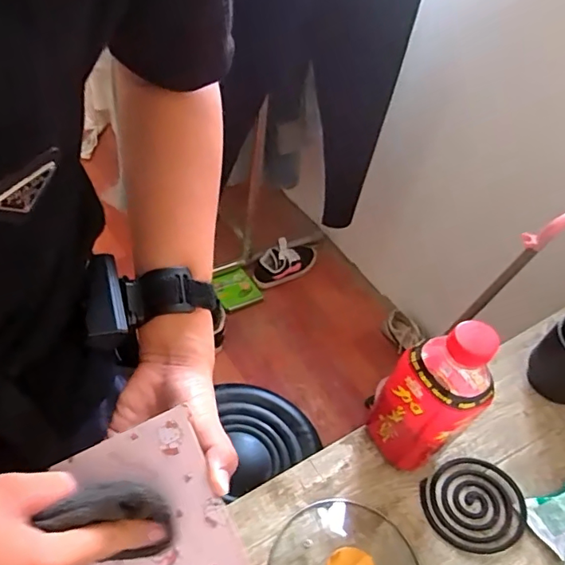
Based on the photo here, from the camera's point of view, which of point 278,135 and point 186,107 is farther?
point 278,135

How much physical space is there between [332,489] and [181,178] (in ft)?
1.258

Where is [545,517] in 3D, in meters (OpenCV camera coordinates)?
(0.286, 0.261, 0.564)

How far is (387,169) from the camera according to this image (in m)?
1.619

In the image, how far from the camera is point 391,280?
167.8 cm

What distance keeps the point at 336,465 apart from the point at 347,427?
0.848m

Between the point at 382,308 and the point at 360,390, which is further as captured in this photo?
the point at 382,308

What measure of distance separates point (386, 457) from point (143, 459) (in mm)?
371

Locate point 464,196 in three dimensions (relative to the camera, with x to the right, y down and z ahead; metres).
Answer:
(0.453, -0.206, 1.423)

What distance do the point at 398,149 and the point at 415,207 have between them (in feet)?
0.553

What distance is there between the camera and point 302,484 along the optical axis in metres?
0.572

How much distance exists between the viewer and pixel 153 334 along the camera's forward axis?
381 mm

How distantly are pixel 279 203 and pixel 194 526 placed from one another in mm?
1755

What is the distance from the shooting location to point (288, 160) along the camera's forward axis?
1.667m

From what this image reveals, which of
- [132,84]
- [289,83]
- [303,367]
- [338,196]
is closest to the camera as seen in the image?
[132,84]

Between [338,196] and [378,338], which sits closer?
[338,196]

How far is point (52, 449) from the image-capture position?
1.269 feet

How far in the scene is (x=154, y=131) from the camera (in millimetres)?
399

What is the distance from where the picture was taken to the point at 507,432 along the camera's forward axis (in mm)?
656

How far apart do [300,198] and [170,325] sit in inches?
64.25

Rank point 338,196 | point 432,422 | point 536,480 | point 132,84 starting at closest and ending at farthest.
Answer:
point 132,84
point 432,422
point 536,480
point 338,196

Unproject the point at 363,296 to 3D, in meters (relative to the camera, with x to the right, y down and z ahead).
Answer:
(0.258, 0.056, 1.739)

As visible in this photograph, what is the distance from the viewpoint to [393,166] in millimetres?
1600
